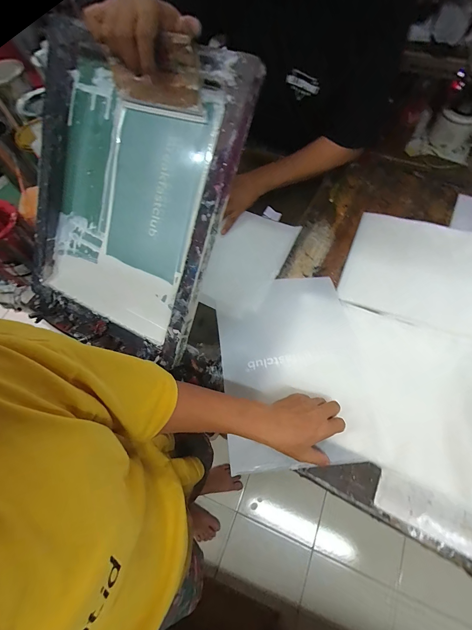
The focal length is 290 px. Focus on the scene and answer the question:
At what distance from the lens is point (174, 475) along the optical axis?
1.458ft

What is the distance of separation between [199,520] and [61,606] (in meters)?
1.094

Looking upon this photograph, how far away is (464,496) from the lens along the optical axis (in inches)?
15.62

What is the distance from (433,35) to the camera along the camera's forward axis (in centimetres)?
101.6

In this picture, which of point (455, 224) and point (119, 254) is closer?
point (119, 254)

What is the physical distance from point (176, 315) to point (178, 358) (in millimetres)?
83

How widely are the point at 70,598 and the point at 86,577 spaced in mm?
12

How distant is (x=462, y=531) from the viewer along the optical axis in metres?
0.406

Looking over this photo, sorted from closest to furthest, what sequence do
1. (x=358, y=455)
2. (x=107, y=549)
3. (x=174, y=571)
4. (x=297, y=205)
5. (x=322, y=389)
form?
(x=107, y=549), (x=174, y=571), (x=358, y=455), (x=322, y=389), (x=297, y=205)

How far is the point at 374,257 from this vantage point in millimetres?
620

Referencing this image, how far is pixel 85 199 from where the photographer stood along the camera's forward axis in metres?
0.539

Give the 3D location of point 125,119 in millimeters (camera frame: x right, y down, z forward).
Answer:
(-179, -318, 464)

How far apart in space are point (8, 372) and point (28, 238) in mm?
548

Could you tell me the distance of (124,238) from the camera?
526 millimetres

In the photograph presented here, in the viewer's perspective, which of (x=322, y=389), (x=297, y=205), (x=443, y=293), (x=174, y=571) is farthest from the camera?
(x=297, y=205)

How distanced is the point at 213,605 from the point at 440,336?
3.838 feet

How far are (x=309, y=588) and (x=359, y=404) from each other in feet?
3.366

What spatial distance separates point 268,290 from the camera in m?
0.585

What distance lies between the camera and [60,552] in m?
0.176

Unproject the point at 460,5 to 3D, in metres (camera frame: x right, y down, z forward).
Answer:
(0.749, -1.031, 0.953)

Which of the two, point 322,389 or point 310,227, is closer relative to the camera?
point 322,389

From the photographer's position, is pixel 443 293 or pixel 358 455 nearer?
pixel 358 455

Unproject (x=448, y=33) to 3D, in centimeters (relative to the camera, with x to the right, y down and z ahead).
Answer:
(75.1, -99.4, 101.0)
